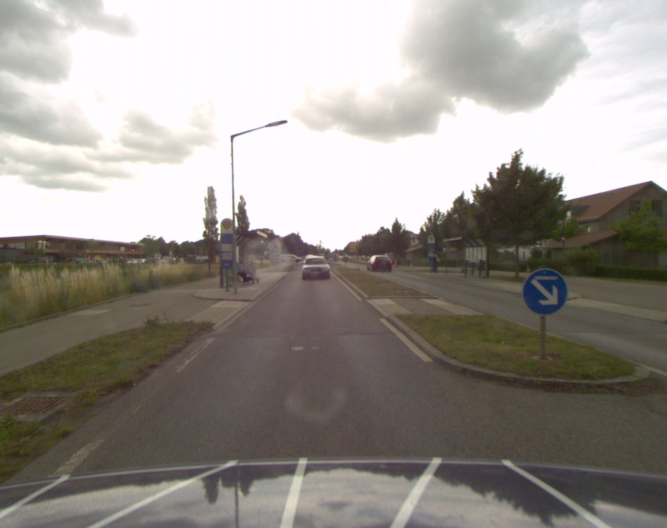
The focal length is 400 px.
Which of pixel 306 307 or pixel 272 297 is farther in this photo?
pixel 272 297

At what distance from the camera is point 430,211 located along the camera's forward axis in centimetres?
4093

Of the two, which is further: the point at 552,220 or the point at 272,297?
the point at 552,220

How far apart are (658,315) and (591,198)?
181 ft

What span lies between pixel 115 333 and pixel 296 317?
431 cm

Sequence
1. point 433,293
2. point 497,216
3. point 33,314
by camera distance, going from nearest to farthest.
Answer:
point 33,314 → point 433,293 → point 497,216

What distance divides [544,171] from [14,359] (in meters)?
24.3

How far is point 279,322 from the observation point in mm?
9778

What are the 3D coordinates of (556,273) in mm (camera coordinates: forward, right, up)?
(30972, 16433, -699)

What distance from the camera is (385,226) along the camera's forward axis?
72.6m

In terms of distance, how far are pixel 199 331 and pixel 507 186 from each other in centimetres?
1858

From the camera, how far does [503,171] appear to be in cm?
2289

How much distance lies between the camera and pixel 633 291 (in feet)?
56.1

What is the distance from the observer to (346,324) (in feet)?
31.3

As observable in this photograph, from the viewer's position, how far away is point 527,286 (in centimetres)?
2067

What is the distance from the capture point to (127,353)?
6644mm

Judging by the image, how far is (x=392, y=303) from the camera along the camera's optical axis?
1303 centimetres

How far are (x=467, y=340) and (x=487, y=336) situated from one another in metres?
0.59

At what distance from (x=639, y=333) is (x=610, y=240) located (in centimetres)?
2436

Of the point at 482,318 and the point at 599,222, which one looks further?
the point at 599,222

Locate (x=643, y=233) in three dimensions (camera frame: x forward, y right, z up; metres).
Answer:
(28.05, 20.41, 2.05)

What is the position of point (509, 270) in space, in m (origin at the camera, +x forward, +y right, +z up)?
(38.26, 16.13, -0.58)

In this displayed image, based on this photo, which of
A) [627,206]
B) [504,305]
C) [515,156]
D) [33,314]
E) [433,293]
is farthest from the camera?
[627,206]
